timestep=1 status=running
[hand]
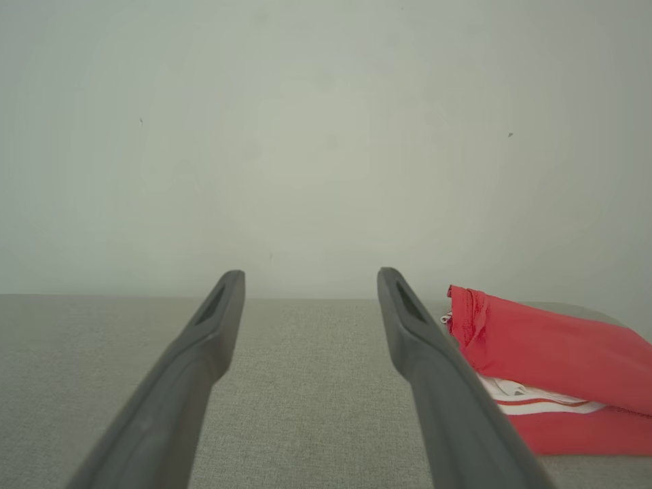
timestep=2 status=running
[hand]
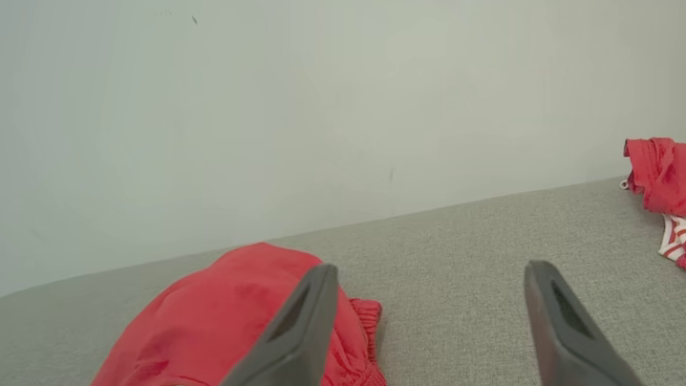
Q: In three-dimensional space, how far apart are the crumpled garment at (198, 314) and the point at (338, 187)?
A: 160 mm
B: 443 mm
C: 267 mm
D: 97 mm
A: B
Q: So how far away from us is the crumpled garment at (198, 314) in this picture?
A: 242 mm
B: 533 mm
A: A
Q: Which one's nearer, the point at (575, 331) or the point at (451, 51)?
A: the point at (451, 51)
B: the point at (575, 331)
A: B
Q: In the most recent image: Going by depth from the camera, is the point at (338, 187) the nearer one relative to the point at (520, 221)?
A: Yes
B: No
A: B
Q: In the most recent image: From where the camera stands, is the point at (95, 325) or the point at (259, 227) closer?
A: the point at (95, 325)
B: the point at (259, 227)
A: A
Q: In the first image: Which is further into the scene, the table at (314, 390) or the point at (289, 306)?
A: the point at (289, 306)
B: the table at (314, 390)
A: A
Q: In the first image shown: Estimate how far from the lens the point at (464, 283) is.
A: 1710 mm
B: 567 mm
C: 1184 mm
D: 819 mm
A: B
